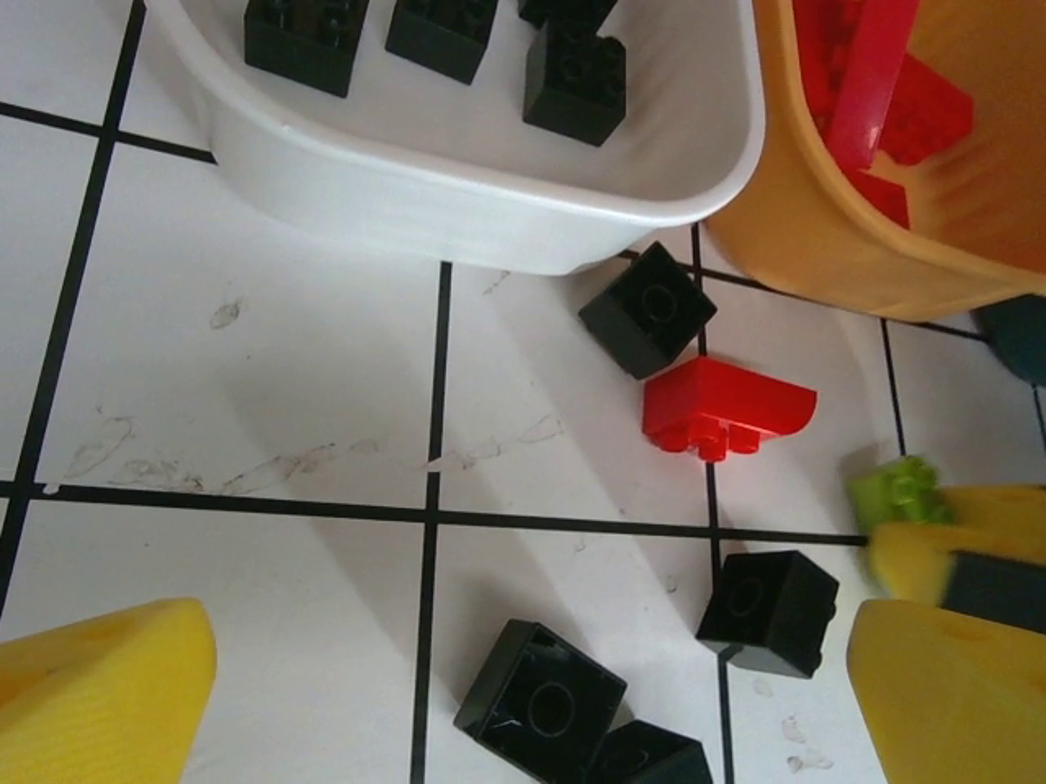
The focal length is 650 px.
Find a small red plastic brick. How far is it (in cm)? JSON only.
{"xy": [710, 407], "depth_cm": 19.6}
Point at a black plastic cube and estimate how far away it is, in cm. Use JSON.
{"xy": [540, 706], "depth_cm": 16.3}
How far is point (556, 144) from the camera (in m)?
0.235
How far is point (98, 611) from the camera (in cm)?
15.1
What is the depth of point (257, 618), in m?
0.163
